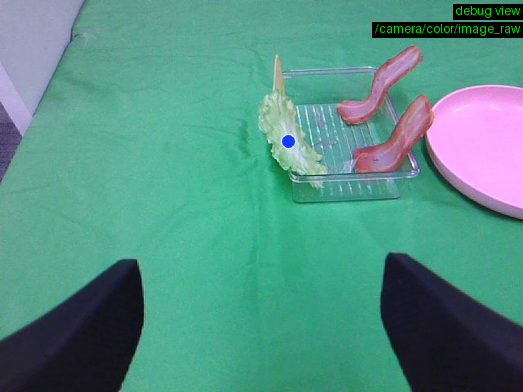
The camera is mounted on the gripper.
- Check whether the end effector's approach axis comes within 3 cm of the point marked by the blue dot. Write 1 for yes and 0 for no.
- 0
